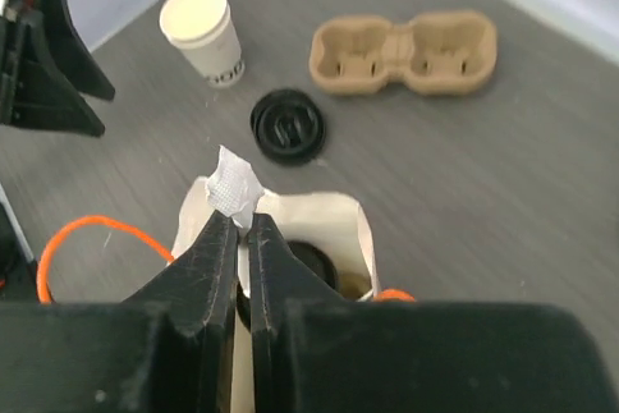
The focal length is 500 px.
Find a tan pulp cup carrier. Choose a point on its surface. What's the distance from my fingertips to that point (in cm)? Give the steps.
Where the fingertips would meet: at (243, 223), depth ~ 14.9 cm
Tan pulp cup carrier: at (443, 54), depth ~ 62.0 cm
Ahead = object depth - fingertip depth = 62.0 - 14.9 = 47.1 cm
Right of the fingertips ~ 24.0 cm
Down from the fingertips ~ -15.3 cm
Straight-line distance = sqrt(ahead**2 + right**2 + down**2) = sqrt(47.1**2 + 24.0**2 + (-15.3)**2) = 55.0 cm
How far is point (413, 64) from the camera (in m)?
0.595
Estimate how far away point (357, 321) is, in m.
0.033
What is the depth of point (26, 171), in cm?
75.8
